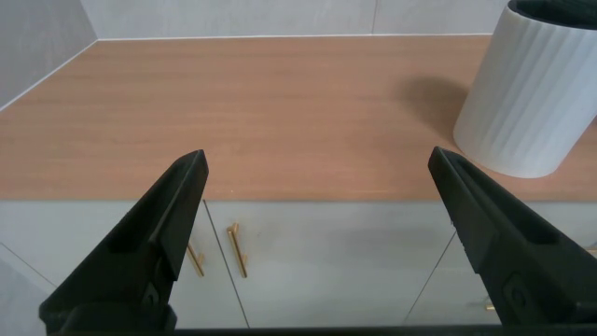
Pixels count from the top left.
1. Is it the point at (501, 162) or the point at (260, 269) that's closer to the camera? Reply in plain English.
The point at (501, 162) is the nearer one.
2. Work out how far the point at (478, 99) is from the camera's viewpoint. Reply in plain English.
It's 39.8 cm away.
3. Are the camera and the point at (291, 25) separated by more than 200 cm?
No.
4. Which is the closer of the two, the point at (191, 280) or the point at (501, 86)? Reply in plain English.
The point at (501, 86) is closer.
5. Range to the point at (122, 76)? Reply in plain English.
It's 65.2 cm away.
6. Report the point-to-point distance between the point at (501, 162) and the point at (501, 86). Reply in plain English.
It comes to 10.4 cm.
